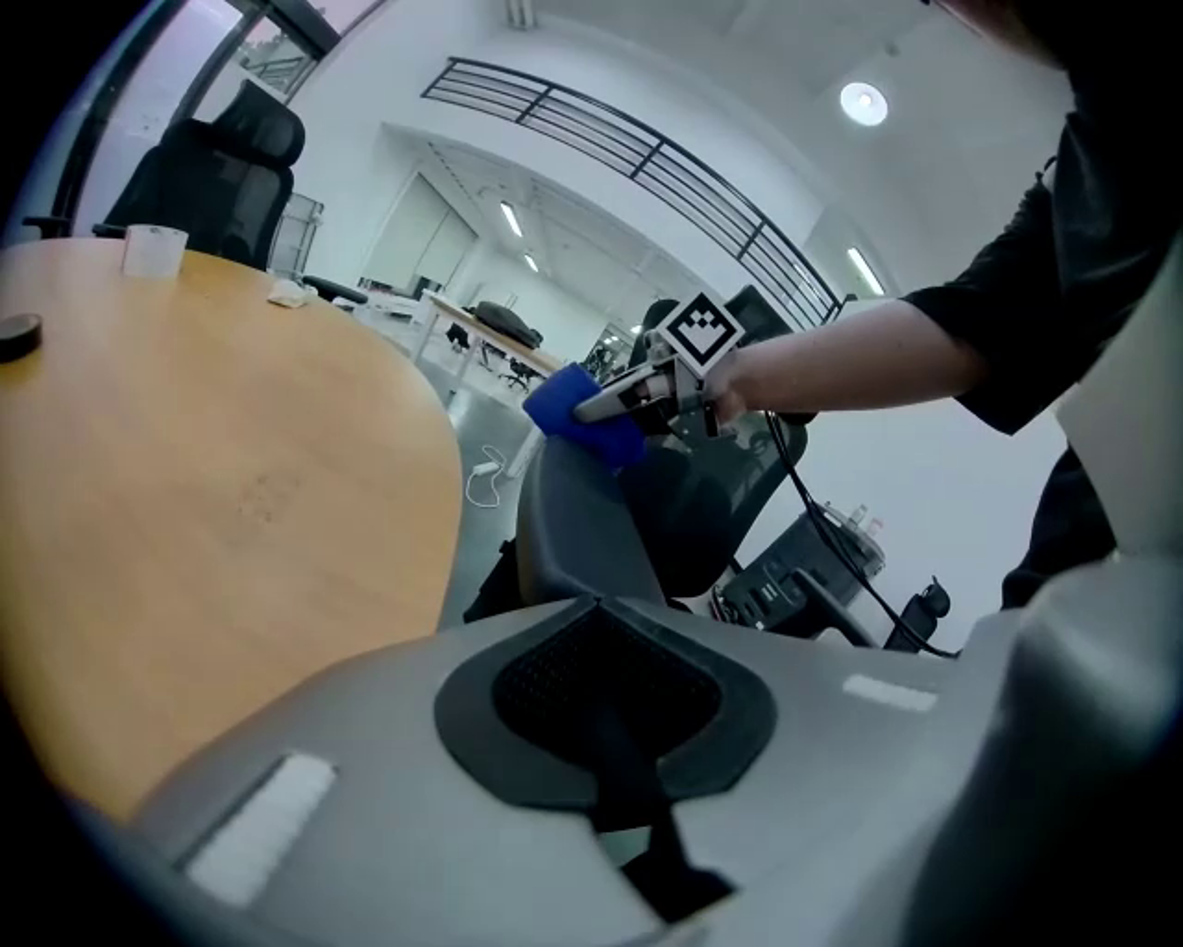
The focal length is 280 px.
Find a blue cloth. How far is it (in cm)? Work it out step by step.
Position in the image: (618, 442)
Opposite edges: (545, 381), (625, 465)
Apparent size = sqrt((625 - 545)^2 + (465 - 381)^2) = 116 px
True size ≈ 13.5 cm
Depth = focal length * true size / apparent size = 280 * 13.5 / 116 = 32.6 cm
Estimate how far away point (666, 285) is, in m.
3.431
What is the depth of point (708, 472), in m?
0.589
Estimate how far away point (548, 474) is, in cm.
19.9
